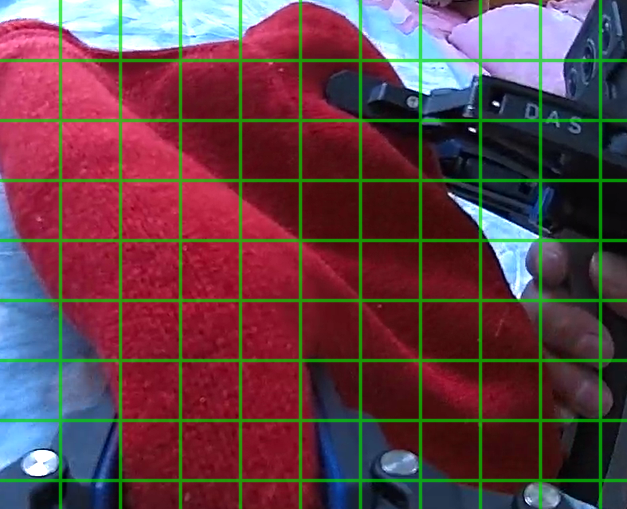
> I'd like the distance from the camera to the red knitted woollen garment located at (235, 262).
0.098 m.
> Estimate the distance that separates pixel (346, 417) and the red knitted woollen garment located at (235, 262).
0.039 m.
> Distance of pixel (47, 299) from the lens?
0.154 m.
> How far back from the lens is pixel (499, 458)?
0.140 m.
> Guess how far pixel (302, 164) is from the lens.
0.153 m.
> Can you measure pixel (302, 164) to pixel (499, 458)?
0.115 m.
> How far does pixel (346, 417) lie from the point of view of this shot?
0.092 m.
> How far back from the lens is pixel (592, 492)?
0.154 m.
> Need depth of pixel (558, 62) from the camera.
0.708 m.
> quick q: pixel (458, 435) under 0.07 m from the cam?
No.
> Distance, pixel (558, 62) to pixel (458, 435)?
0.783 m.
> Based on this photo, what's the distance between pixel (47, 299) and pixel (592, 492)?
0.223 m.
